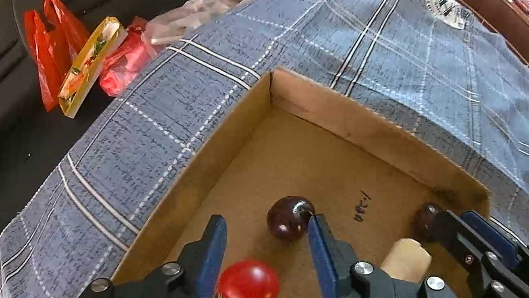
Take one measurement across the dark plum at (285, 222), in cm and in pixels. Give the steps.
Real size ≈ 2.7 cm
Edge pixels: (278, 238), (299, 196)
Size in the image = √((299 − 278)² + (238 − 196)²) = 47 px
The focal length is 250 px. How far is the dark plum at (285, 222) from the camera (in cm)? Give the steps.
Depth = focal length × real size / size in the image = 250 × 2.7 / 47 = 14.4 cm
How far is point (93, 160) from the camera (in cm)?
15.5
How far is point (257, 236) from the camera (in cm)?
15.3
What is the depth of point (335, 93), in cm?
16.3
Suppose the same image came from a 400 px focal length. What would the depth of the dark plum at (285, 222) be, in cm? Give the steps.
Depth = focal length × real size / size in the image = 400 × 2.7 / 47 = 23.0 cm
